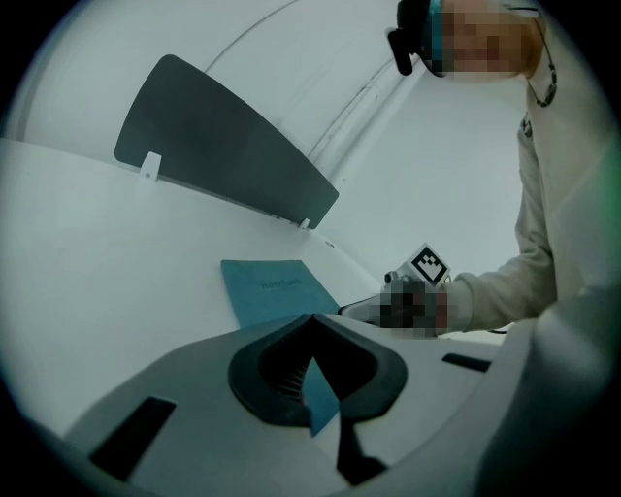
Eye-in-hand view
Estimate the distance between the camera and the dark panel seen at (224,146). Answer in m. Round it. Answer in JSON.
Answer: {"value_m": 0.29}
Any idea how far the spot at (430,156) is from the dark panel seen at (224,146) in m? Round it. Answer in JSON.
Answer: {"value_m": 1.05}
Need depth of the spot at (203,303) from the camera. Answer in m. Round it. Answer in JSON.
Answer: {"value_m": 0.15}
The spot at (430,156) farther than the spot at (392,282) by in m? Round it. Answer in JSON.
Answer: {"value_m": 0.43}
I want to know how far the spot at (198,253) is from the camera. Answer in m. Round it. Answer in JSON.
Answer: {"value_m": 0.21}
Taking depth into account, what's the distance between the spot at (392,282) and the spot at (203,303) in m? Round it. Answer in JSON.
Answer: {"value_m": 0.29}
Does the spot at (327,257) sit beyond the 0.2 m mark from the camera? Answer in JSON.
Answer: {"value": true}
